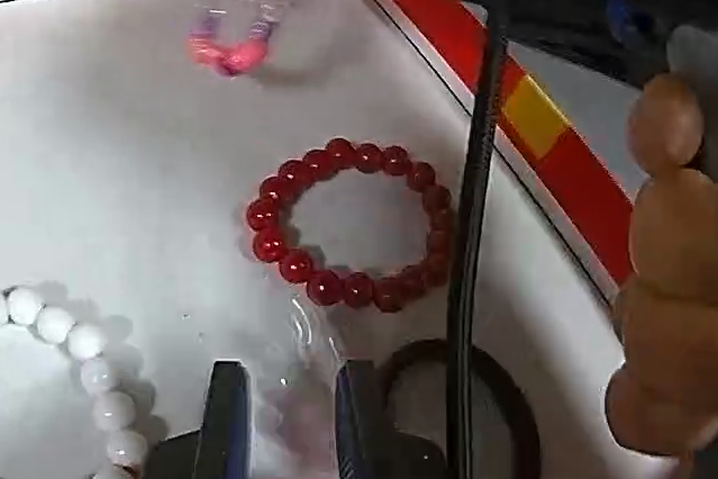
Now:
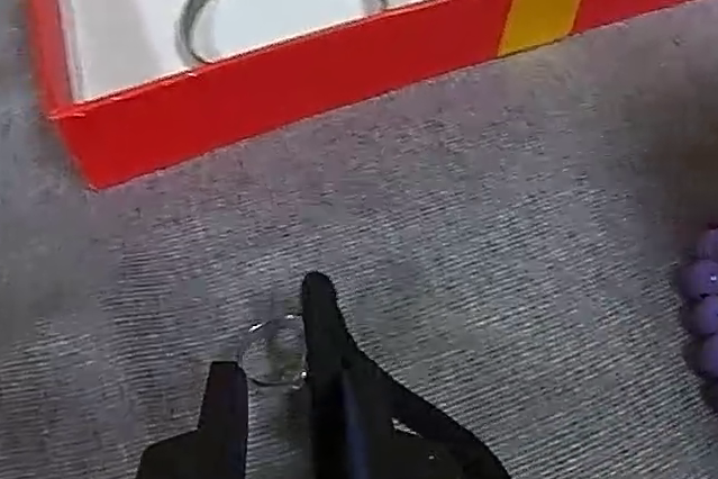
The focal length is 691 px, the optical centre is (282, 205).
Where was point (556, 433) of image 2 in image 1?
out of view
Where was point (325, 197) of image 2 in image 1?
out of view
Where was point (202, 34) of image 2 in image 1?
out of view
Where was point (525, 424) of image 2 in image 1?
out of view
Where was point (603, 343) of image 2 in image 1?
out of view
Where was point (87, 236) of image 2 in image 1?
out of view
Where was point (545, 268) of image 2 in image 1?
out of view
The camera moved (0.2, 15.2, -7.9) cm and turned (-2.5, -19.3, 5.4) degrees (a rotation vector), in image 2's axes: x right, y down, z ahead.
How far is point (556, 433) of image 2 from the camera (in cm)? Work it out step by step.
Match in image 1: out of view, so can't triangulate
Depth by eye ≈ 12.5 cm
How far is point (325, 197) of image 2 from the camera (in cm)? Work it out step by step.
Match in image 1: out of view, so can't triangulate
Depth by eye ≈ 16.7 cm
